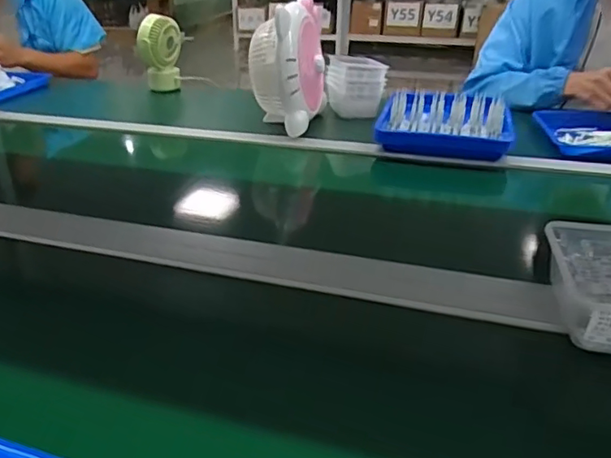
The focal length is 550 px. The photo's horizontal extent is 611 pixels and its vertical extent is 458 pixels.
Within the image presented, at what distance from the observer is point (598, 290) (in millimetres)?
561

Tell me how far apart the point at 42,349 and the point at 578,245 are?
154.7 centimetres

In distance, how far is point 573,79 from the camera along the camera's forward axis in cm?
126.8

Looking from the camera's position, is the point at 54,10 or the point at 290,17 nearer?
the point at 290,17

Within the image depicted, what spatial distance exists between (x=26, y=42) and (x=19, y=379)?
1.087m

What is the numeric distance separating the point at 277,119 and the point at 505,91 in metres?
0.571

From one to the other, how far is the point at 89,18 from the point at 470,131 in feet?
4.536

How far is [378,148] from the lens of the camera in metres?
1.086

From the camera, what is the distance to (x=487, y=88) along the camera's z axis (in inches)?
54.99

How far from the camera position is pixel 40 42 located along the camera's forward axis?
1.707 m

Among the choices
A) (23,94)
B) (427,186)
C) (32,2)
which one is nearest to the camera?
(427,186)

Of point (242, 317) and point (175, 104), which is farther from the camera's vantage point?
point (175, 104)

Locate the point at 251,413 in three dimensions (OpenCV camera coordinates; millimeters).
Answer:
(-101, 343, 1011)

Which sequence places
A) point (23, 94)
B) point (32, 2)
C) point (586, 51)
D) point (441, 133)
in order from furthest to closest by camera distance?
point (32, 2), point (23, 94), point (586, 51), point (441, 133)

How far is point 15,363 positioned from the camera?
1.693 m

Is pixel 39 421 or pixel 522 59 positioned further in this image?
pixel 39 421

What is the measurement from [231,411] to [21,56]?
1.276 metres

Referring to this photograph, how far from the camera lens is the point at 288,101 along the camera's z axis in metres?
1.099

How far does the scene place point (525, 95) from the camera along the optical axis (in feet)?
4.369

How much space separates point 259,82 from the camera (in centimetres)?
113.4

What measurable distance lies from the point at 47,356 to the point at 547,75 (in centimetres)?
159.6

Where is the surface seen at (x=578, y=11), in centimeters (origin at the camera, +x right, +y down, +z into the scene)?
(64.0, -51.2, 134.4)

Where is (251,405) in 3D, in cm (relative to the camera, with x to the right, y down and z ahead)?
(-10.1, 33.0, 101.8)
